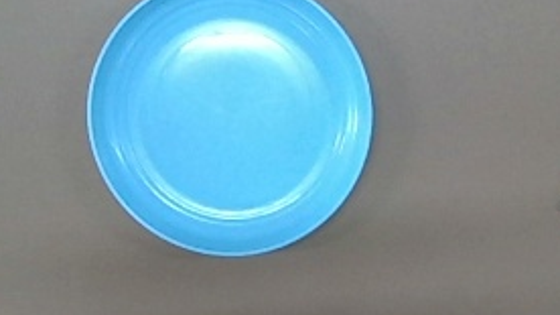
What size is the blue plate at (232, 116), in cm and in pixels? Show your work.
Actual size ~ 19.8 cm
Edge pixels: (129, 12), (331, 215)
Size in the image = sqrt((331 - 129)**2 + (215 - 12)**2) = 286 px
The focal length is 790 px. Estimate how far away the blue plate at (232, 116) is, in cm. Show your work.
Distance = focal length * actual size / size in the image = 790 * 19.8 / 286 = 54.7 cm
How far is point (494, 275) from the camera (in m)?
0.587
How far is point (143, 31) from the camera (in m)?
0.549
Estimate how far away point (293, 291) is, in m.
0.588
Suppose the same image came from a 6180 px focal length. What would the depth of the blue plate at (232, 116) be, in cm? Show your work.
Distance = focal length * actual size / size in the image = 6180 * 19.8 / 286 = 427.8 cm
